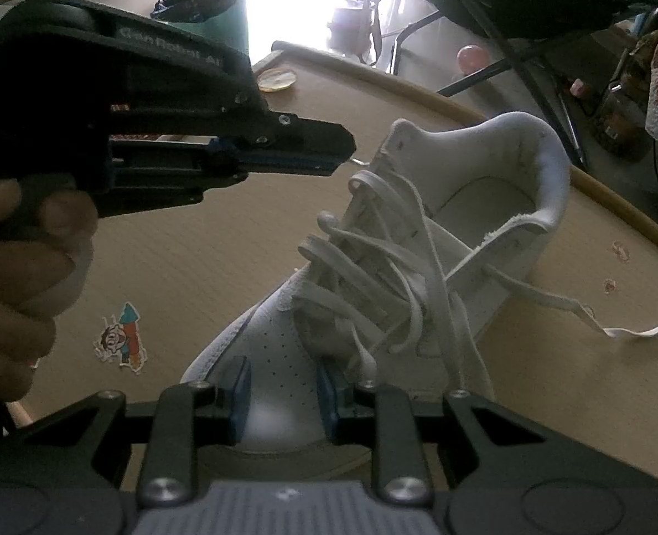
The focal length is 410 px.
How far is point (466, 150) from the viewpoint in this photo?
0.194 m

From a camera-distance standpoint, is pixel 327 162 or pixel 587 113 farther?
pixel 587 113

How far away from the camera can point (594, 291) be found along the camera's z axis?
23.3cm

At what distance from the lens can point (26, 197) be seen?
0.092 meters

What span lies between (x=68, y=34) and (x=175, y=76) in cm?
3.2

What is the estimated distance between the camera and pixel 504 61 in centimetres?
71.8

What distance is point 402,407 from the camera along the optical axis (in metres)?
0.083

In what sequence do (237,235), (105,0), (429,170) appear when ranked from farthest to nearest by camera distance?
(105,0) > (237,235) > (429,170)

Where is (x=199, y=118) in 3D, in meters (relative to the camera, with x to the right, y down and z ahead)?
(-0.038, -0.045, 0.114)

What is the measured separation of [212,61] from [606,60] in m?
1.419

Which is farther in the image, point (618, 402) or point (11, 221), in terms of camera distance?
point (618, 402)

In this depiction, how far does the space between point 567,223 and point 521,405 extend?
0.459ft

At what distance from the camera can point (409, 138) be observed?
172 millimetres

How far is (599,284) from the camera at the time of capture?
0.235 meters

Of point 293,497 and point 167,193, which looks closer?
point 293,497

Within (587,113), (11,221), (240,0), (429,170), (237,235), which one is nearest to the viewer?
(11,221)

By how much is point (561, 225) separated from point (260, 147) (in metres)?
0.221

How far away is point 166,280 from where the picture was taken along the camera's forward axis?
22.2 centimetres

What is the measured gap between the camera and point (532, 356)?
0.209 meters

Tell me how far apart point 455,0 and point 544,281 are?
2.168 ft

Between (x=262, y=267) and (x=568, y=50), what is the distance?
1393 mm

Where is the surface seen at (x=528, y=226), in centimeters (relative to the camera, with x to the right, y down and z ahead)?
(7.8, -1.6, 14.6)

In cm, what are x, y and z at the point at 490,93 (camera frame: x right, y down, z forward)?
(47.7, -49.9, 105.1)
